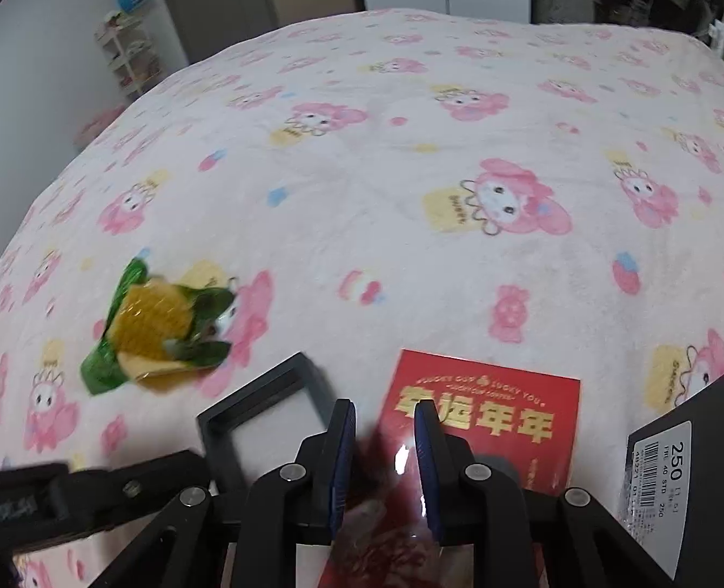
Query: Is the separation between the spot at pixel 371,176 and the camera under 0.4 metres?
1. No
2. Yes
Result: 2
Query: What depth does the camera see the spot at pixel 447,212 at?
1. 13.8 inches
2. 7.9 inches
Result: 2
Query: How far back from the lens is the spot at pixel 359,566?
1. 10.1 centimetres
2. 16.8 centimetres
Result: 1
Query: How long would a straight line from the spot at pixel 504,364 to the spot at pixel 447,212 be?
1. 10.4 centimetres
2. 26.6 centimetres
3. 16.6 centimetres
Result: 1
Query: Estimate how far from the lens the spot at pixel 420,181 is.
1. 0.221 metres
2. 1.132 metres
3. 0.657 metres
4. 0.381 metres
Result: 1
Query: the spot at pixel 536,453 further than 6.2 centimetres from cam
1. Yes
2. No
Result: 1
